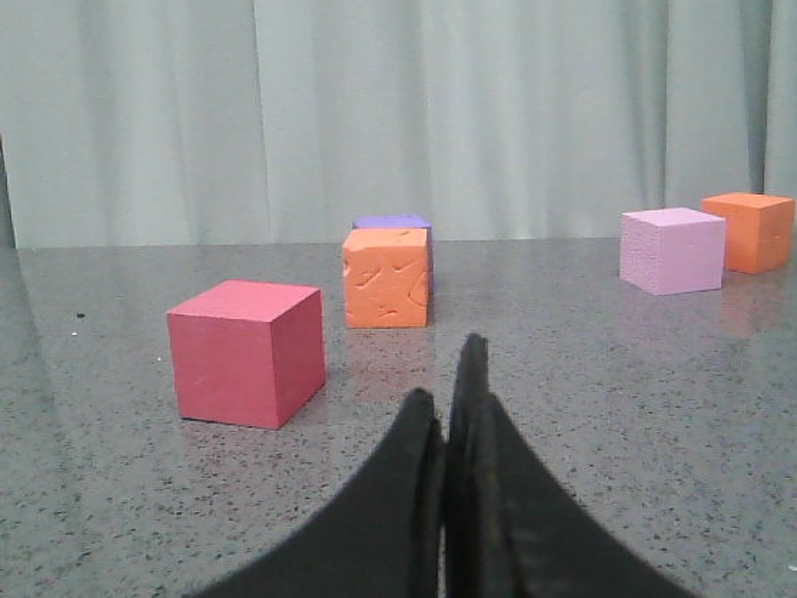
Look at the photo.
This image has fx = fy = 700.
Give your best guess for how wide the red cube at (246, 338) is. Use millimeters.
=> roughly 81 mm
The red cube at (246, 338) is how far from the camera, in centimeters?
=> roughly 35.8 cm
